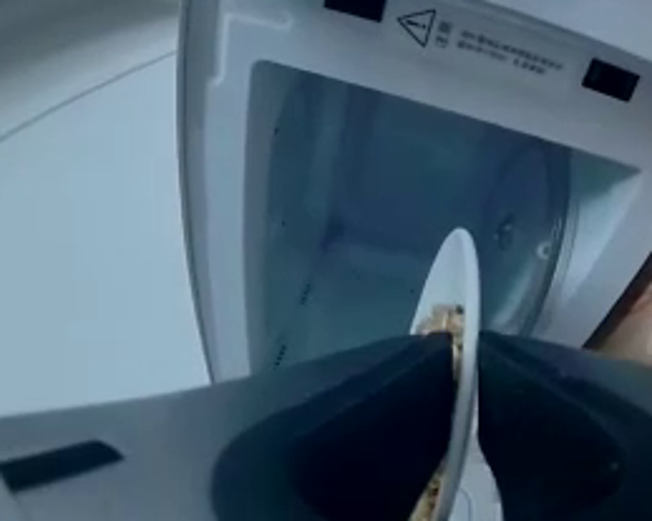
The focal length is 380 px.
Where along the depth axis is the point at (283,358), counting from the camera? approximately 36.8 centimeters
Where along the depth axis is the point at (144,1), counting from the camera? approximately 224.1 centimeters
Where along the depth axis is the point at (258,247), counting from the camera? approximately 21.9 centimeters
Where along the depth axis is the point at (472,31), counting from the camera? approximately 10.3 centimeters
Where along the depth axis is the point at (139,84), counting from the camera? approximately 144.8 centimeters
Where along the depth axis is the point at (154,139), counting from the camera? approximately 121.0 centimeters
